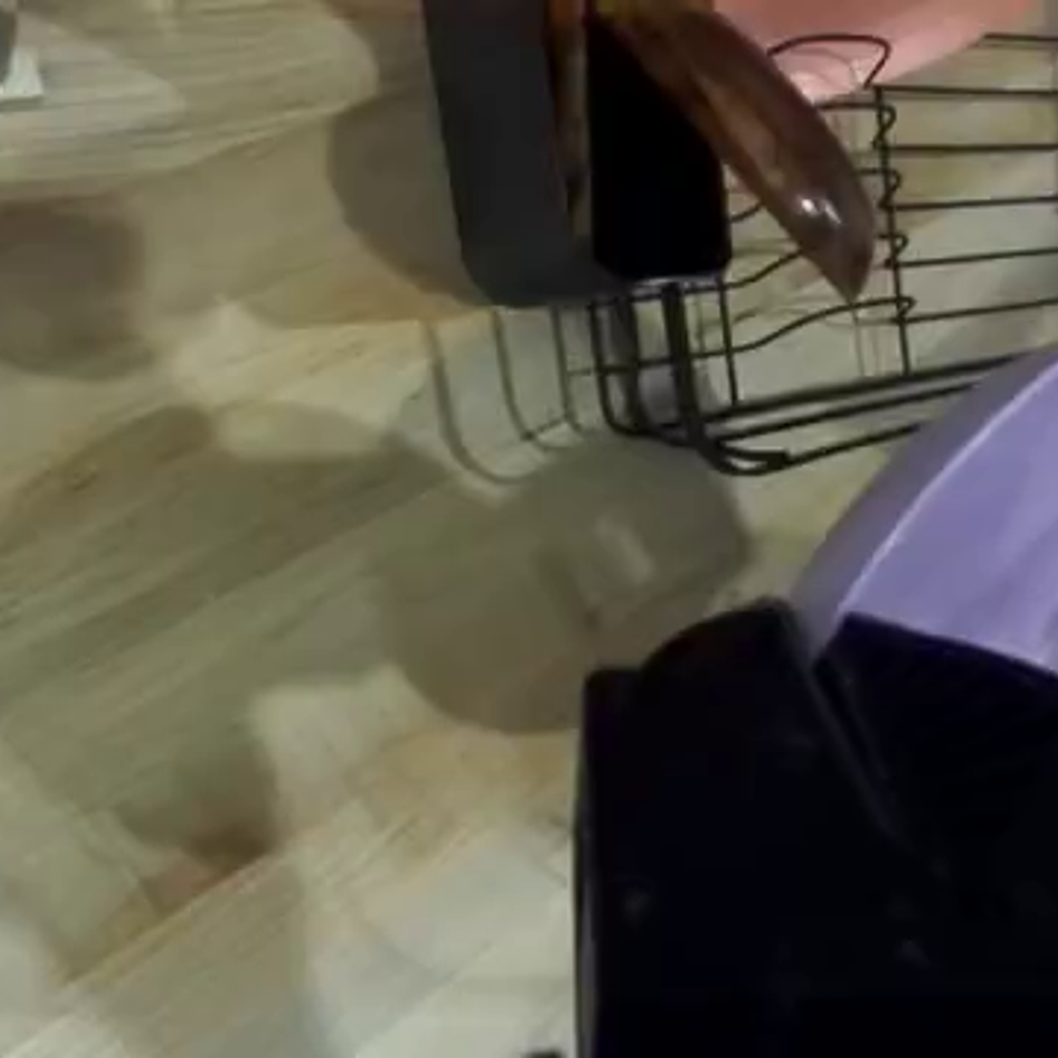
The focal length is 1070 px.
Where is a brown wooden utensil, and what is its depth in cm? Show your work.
Pixel: (715, 72)
Edge pixels: (720, 157), (795, 92)
Span in pixels = √((795 - 720)² + (157 - 92)²) = 99 px
Real span ≈ 1.8 cm
Depth = focal length · real span / span in pixels = 1070 · 1.8 / 99 = 19.5 cm
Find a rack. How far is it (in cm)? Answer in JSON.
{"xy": [765, 377], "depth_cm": 50.3}
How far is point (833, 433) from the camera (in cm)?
52.7
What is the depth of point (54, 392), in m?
0.348
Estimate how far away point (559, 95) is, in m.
0.291
